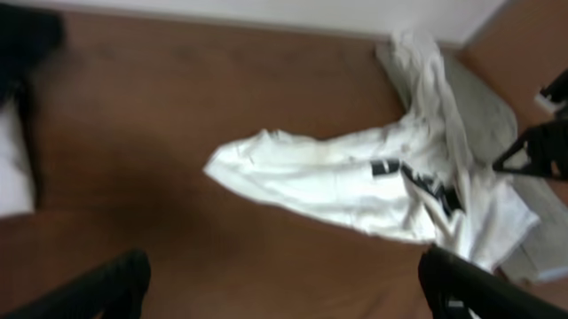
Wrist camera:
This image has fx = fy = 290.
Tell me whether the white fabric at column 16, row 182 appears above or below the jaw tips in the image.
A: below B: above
B
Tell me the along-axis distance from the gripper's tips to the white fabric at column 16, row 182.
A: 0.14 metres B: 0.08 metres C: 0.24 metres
A
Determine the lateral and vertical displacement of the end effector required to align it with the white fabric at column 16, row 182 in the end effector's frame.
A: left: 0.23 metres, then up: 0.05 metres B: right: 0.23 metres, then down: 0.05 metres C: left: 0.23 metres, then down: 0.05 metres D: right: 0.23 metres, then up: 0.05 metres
C
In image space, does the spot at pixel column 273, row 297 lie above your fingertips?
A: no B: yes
A
